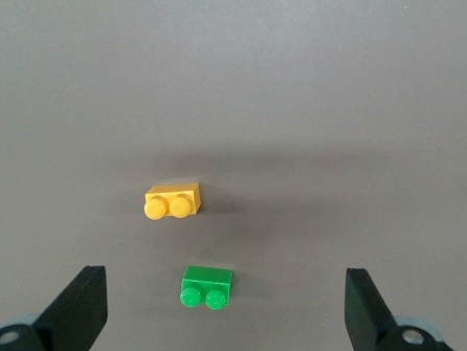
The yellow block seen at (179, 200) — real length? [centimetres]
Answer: 6.5 cm.
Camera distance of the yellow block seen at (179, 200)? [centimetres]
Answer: 49.6 cm.
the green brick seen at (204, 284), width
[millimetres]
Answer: 62 mm.
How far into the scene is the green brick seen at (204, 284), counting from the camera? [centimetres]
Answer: 52.4 cm.
